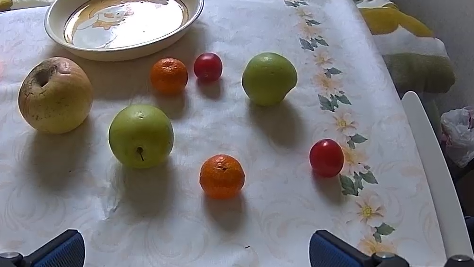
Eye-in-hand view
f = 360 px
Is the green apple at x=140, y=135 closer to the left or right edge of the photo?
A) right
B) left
B
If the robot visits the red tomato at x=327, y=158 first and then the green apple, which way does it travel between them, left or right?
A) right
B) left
B
